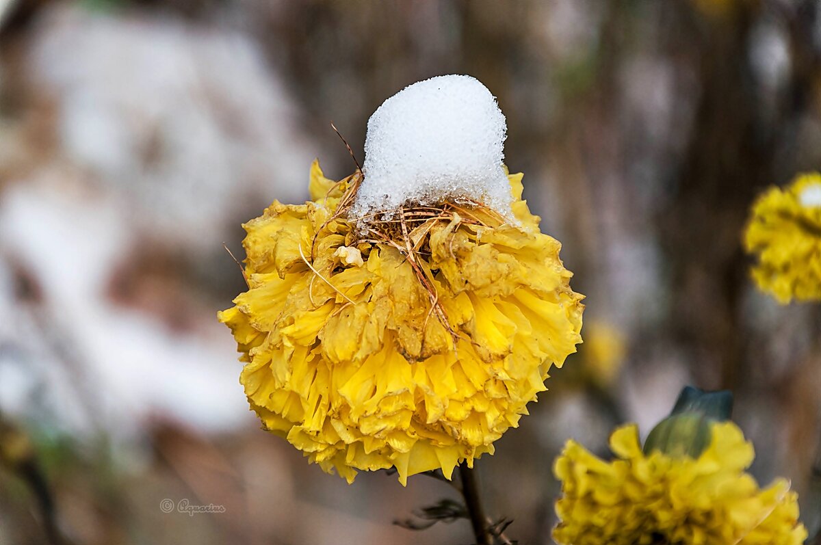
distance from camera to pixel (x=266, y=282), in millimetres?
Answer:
Roughly 192 mm.
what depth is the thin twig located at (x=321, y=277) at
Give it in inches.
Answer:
7.2 in or so.
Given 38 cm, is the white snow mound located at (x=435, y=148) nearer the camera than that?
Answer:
yes
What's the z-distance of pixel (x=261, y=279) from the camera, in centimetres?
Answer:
I'd say 19.2 cm.
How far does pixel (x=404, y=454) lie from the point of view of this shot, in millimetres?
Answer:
Roughly 182 mm.
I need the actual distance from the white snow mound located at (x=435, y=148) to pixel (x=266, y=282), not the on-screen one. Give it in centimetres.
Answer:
approx 4.2 cm
